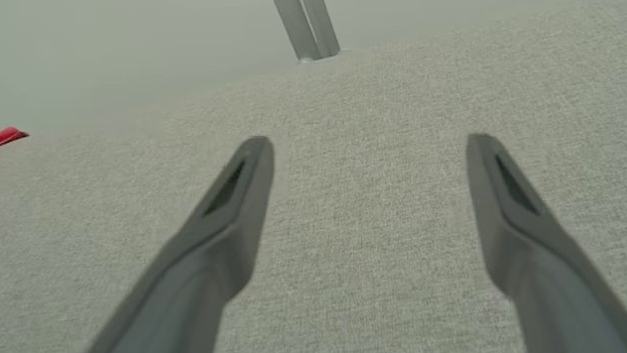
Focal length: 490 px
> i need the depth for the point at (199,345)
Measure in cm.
7.5 centimetres
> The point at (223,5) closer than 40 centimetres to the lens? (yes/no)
No
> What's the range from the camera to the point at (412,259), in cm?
24.2 centimetres
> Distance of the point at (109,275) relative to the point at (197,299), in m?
0.259 metres
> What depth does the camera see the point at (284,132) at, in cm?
36.7 centimetres
